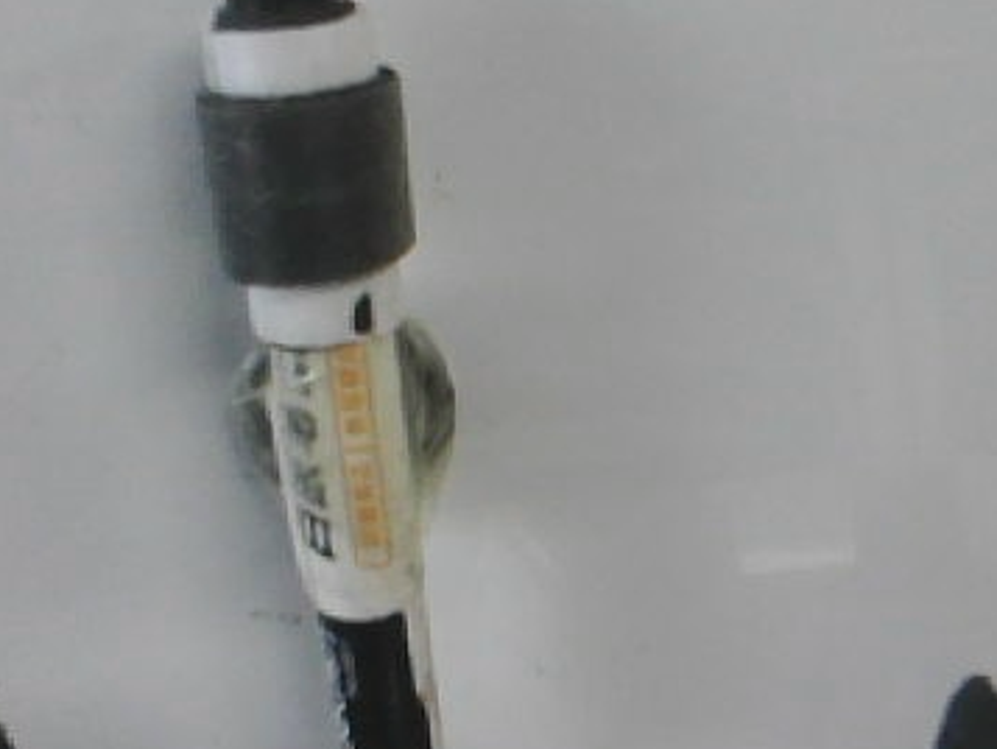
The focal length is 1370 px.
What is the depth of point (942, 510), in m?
0.220
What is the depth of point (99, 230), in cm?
18.4
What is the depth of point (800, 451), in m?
0.212
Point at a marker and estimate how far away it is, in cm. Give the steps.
Pixel: (333, 456)
Opposite edges: (257, 451), (453, 417)
Size in pixels = sqrt((453 - 257)**2 + (451 - 417)**2) = 199 px
True size ~ 2.7 cm
Depth = focal length * true size / size in pixels = 1370 * 2.7 / 199 = 18.6 cm
